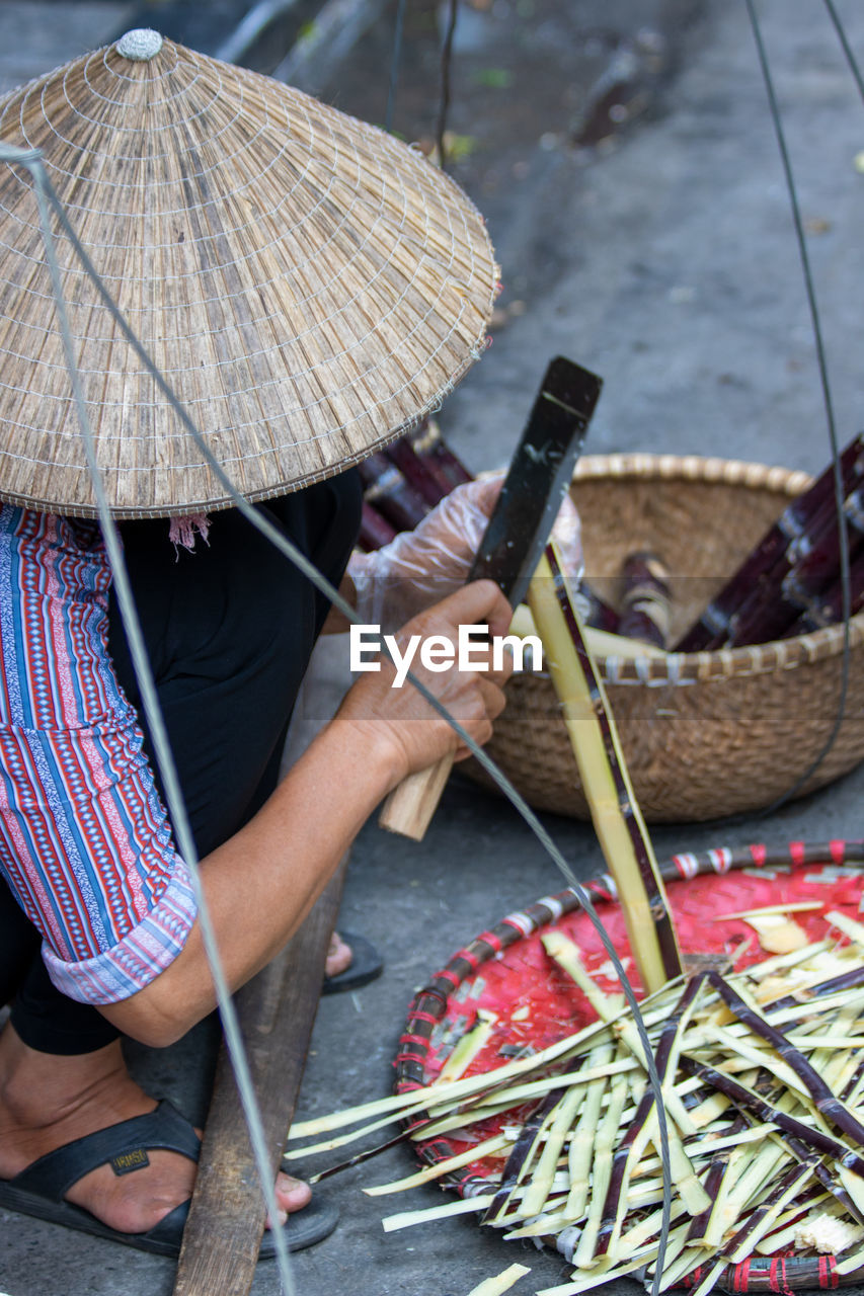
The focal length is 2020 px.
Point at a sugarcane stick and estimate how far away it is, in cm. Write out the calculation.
Location: (606, 778)
Edges: (548, 549), (664, 980)
Apparent span = √((664 − 548)² + (980 − 549)²) = 446 px
Real span ≈ 32.1 cm
Depth = focal length × real span ÷ apparent span = 2020 × 32.1 ÷ 446 = 145.4 cm
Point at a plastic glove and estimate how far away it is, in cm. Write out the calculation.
Location: (442, 555)
Edges: (356, 588), (571, 500)
Apparent span = √((571 − 356)² + (588 − 500)²) = 232 px
Real span ≈ 17.5 cm
Depth = focal length × real span ÷ apparent span = 2020 × 17.5 ÷ 232 = 152.4 cm
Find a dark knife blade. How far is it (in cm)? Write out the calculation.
Location: (539, 477)
Edges: (499, 586), (577, 366)
Apparent span = √((577 − 499)² + (586 − 366)²) = 233 px
Real span ≈ 16.3 cm
Depth = focal length × real span ÷ apparent span = 2020 × 16.3 ÷ 233 = 141.3 cm
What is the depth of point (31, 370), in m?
1.11
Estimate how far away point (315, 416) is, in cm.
114.5
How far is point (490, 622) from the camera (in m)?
1.37
